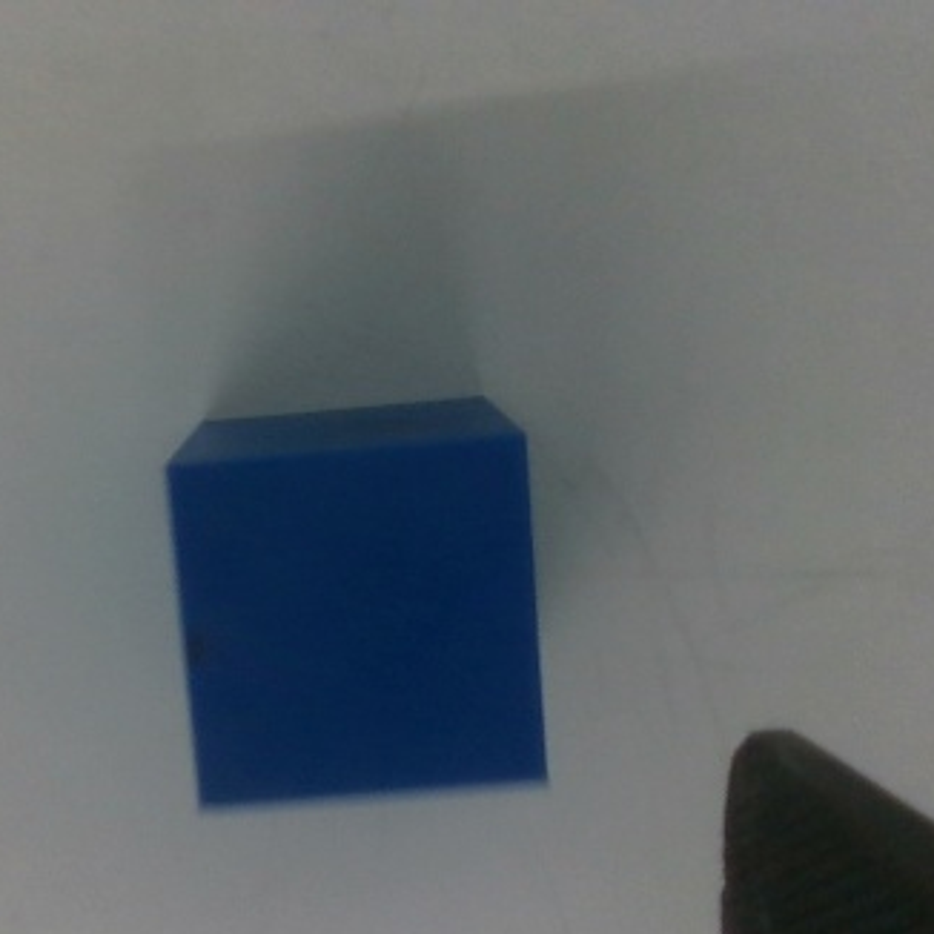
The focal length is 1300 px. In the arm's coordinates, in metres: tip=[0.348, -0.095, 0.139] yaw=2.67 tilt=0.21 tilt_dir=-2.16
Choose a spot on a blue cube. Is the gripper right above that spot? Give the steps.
Blue cube: at (353, 562)
Spot straight below the gripper: (322, 687)
Error right in the picture ≈ 0.004 m
Error up in the picture ≈ 0.017 m
Picture right, in the arm's axes = (cos(yaw), sin(yaw)) = (cos(2.67), sin(2.67)) = (-0.891, 0.454)
Picture up, in the arm's axes = (-sin(yaw), cos(yaw)) = (-0.454, -0.891)
Move = error right × picture right + error up × picture up = 0.004 × (-0.891, 0.454) + 0.017 × (-0.454, -0.891) = (-0.011, -0.013) m
Target = tip + move = (0.348, -0.095) + (-0.011, -0.013) = (0.337, -0.108) m
Distance to move = √((-0.011)² + (-0.013)²) = 0.017 m
Lined up (within 0.02 m)? 0.017 < 0.02, so yes
